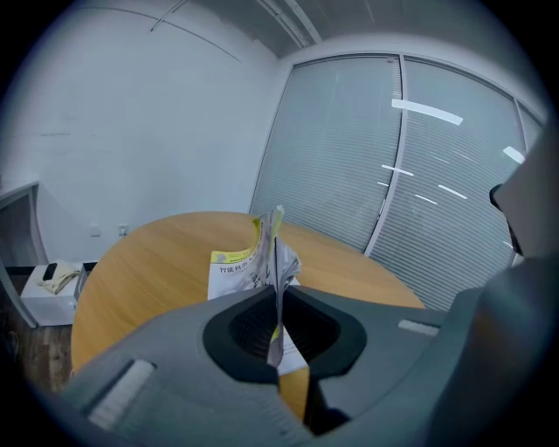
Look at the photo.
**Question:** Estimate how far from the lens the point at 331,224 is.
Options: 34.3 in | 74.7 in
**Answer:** 34.3 in

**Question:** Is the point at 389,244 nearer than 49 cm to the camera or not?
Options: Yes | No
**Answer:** No

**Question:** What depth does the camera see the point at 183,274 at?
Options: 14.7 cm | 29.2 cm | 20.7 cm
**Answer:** 20.7 cm

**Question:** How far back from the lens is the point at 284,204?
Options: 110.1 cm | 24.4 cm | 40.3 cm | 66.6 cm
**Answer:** 110.1 cm

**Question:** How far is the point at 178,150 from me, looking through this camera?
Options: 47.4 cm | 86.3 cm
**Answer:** 86.3 cm

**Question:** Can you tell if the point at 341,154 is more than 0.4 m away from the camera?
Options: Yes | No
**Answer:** Yes

